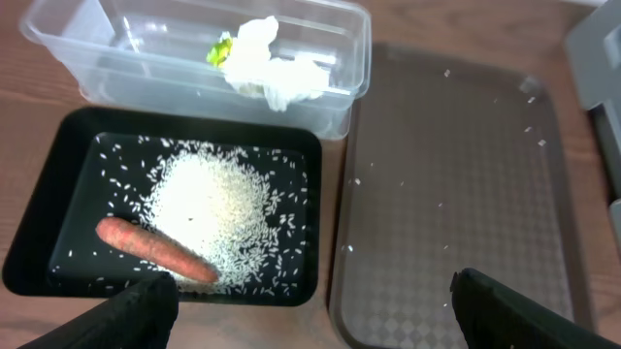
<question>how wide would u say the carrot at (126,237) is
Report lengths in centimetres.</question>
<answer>I'd put it at 2.5 cm.</answer>
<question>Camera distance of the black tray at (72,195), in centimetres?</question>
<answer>Looks like 32.9 cm.</answer>
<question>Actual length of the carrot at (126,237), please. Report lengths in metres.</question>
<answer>Roughly 0.125 m.</answer>
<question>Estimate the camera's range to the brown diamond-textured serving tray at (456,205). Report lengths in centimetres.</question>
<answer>39.0 cm, roughly.</answer>
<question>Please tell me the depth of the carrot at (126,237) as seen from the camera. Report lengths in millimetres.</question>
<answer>About 298 mm from the camera.</answer>
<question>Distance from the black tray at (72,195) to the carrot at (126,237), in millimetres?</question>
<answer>They're about 90 mm apart.</answer>
